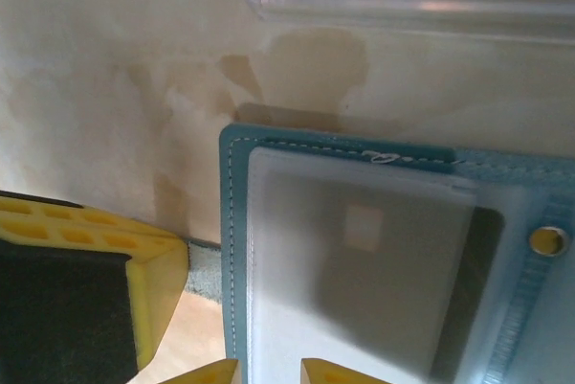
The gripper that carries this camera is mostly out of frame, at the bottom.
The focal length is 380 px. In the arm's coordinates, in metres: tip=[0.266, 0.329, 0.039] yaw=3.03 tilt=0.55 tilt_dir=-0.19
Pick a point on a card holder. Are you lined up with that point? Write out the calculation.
Card holder: pixel (409, 265)
Spot straight below the gripper: (305, 333)
Offset right in the picture ≈ 0.025 m
Offset up in the picture ≈ 0.028 m
Picture right, in the arm's axes = (cos(yaw), sin(yaw)) = (cos(3.03), sin(3.03)) = (-0.994, 0.111)
Picture up, in the arm's axes = (-sin(yaw), cos(yaw)) = (-0.111, -0.994)
Move = offset right × picture right + offset up × picture up = 0.025 × (-0.994, 0.111) + 0.028 × (-0.111, -0.994) = (-0.028, -0.025) m
Target = tip + move = (0.266, 0.329) + (-0.028, -0.025) = (0.238, 0.304) m
Length of the move = √((-0.028)² + (-0.025)²) = 0.038 m
Lined up (within 0.02 m)? 0.038 ≥ 0.02, so no
